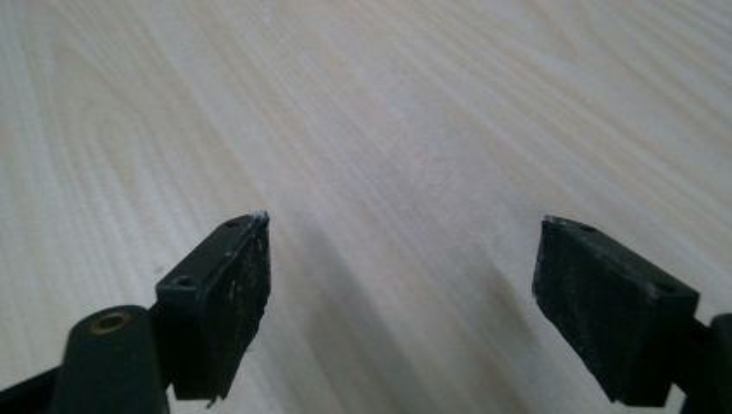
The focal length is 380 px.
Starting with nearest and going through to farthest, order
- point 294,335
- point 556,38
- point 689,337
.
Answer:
point 689,337
point 294,335
point 556,38

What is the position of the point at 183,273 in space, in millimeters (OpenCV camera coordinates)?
(-32, 12, 66)

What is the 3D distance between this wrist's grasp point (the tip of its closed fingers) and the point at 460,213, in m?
0.030

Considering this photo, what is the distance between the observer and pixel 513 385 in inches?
4.30

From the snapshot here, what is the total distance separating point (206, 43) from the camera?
16.5 cm

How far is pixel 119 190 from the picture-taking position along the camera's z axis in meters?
0.141

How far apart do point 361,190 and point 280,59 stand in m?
0.071

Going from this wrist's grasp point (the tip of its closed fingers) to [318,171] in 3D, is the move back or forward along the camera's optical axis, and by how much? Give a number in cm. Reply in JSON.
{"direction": "forward", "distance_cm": 2.6}

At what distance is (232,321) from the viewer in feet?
0.241

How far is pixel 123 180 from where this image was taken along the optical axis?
0.142 meters

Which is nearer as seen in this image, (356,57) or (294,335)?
(294,335)

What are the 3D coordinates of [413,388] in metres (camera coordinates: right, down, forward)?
(0.014, 0.054, 0.110)

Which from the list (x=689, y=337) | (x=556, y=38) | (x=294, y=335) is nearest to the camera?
(x=689, y=337)

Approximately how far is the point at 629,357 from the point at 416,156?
9.0 cm

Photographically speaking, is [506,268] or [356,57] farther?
[356,57]

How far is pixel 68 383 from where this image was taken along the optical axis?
4.9 cm

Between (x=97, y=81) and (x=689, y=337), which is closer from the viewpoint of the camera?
(x=689, y=337)

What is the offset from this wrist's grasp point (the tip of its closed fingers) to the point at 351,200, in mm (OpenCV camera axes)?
(-14, -9, 21)

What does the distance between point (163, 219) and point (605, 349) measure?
0.137 m

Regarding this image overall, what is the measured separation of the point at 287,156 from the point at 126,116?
7.2 centimetres

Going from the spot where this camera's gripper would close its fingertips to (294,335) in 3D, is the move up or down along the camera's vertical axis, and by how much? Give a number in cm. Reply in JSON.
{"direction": "down", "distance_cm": 3.4}

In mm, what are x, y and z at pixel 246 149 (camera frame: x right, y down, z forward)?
(-46, -22, 144)

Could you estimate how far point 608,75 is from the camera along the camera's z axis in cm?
14.8

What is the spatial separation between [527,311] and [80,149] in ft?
0.579

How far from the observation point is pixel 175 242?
132 mm

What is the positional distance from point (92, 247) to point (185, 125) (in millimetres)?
56

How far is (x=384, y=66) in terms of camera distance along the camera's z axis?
0.508 ft
